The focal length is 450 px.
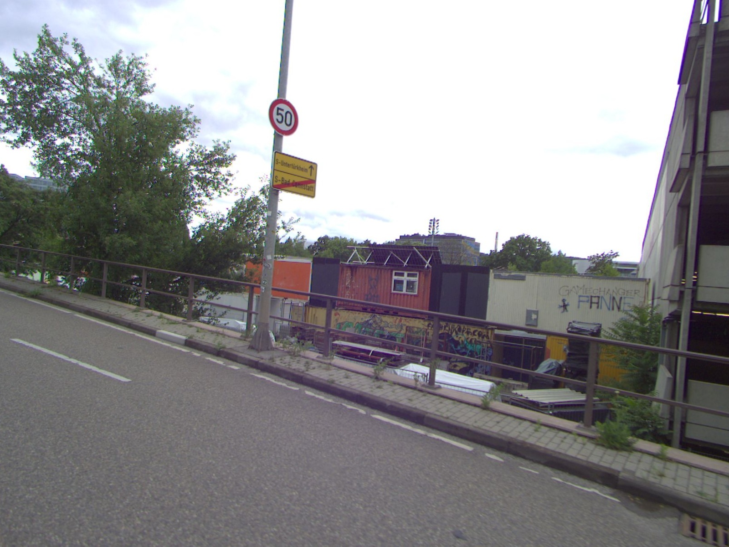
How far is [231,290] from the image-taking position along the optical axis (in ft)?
53.4

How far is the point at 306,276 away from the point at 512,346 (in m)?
13.6

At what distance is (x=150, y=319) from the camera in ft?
32.3

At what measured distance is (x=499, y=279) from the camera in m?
22.7

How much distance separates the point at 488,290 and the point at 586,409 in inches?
413

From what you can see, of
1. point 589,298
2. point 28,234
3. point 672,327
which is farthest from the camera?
point 28,234

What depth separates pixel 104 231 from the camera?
12672 mm

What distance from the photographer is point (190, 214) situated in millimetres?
17651

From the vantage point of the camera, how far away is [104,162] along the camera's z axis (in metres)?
12.7

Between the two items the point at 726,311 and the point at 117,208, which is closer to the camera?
the point at 726,311

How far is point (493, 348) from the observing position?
22535mm

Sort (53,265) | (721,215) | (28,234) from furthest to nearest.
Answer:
(28,234) > (53,265) > (721,215)

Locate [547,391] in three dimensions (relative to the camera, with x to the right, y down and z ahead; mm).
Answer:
(5614, 3474, 13683)

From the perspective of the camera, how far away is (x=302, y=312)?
29054 mm

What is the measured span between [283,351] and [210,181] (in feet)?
34.9

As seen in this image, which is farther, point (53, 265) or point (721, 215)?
point (53, 265)

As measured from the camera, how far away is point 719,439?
9407 mm

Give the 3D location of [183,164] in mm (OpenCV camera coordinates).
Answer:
(-8000, -4637, 20039)

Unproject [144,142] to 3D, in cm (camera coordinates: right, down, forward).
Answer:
(-682, -388, 1405)

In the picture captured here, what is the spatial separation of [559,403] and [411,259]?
52.5ft

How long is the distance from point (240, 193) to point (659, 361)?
46.1ft

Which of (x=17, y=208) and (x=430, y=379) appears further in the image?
(x=17, y=208)

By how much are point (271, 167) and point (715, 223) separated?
52.5ft
